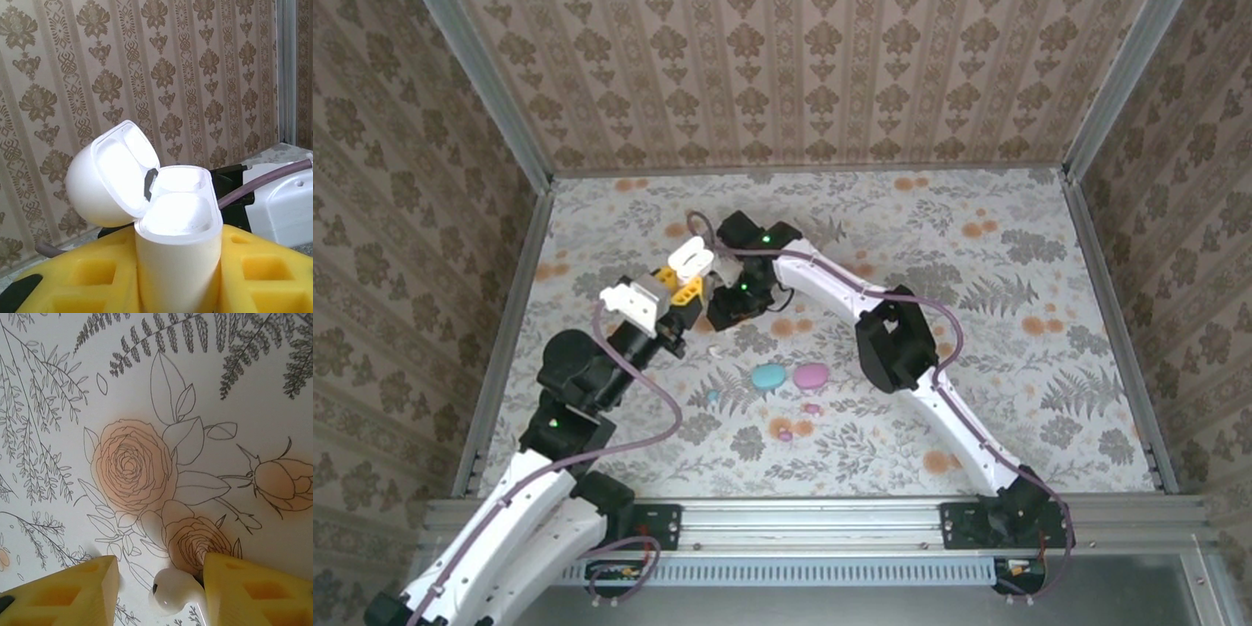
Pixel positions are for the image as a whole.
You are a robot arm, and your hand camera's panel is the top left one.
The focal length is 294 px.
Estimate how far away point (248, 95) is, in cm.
86.4
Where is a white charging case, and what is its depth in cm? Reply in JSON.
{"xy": [177, 252], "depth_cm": 6.1}
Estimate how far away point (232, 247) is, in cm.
7.5
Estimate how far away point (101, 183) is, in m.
0.06
